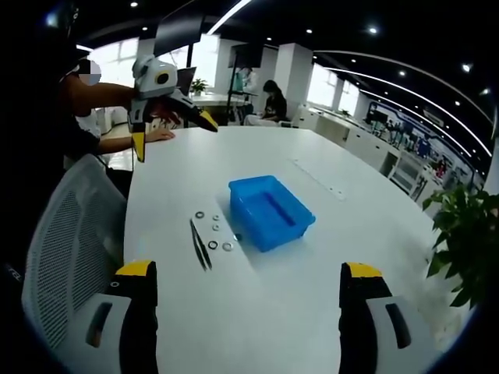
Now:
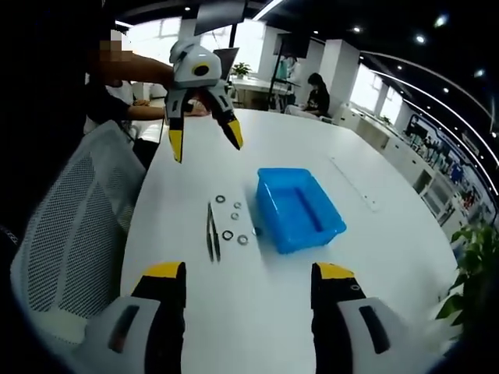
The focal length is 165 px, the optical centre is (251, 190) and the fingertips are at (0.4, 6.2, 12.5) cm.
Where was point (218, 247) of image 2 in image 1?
[208, 257]
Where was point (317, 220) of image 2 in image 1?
[289, 217]
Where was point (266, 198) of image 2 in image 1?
[240, 206]
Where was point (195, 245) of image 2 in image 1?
[187, 259]
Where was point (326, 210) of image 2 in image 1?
[295, 208]
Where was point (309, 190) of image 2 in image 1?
[277, 193]
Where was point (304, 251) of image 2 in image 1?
[283, 246]
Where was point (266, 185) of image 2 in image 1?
[238, 196]
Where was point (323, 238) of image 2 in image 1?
[297, 231]
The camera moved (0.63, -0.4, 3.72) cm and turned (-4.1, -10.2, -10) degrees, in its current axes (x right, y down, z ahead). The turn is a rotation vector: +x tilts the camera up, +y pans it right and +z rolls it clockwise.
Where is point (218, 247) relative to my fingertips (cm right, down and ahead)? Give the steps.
Match in image 1: (208, 257)
Lens distortion: too large to triangulate
Depth by eye ≈ 24.3 cm
Right of the camera ≈ -5.1 cm
Down from the camera ≈ 9.0 cm
From the fingertips = (right, down, depth) − fingertips = (-5.1, 9.0, 24.3) − (0.4, 6.2, 12.5) = (-5.5, 2.8, 11.8) cm
Between the fingers? no
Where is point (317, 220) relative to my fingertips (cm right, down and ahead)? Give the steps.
Match in image 1: (289, 217)
Lens distortion: small
Corrected for the turn = (289, 217) rotated by (4.1, 10.2, 10) degrees = (316, 215)
Parallax in y = 215 − 220 = -5 px, too small to triangulate
Depth by eye ≈ 31.5 cm
Right of the camera ≈ 13.4 cm
Down from the camera ≈ 6.1 cm
From the fingertips = (right, down, depth) − fingertips = (13.4, 6.1, 31.5) − (0.4, 6.2, 12.5) = (13.0, -0.1, 19.0) cm
Between the fingers? no
